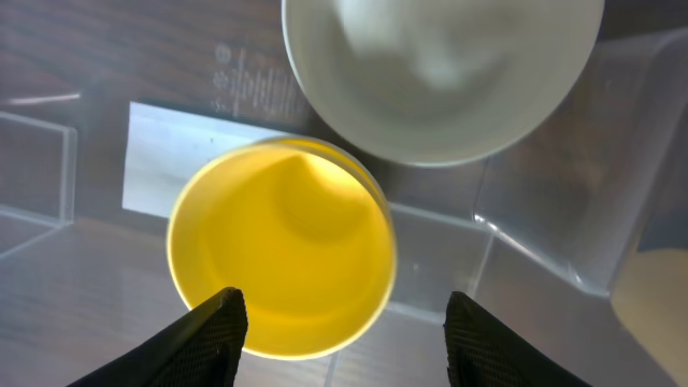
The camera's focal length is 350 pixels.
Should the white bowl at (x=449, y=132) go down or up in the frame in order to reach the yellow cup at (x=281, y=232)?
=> down
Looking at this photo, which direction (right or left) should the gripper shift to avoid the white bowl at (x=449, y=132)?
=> left
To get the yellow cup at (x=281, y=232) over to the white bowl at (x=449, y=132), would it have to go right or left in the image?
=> right
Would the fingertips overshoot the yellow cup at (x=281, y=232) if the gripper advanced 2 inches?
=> nope
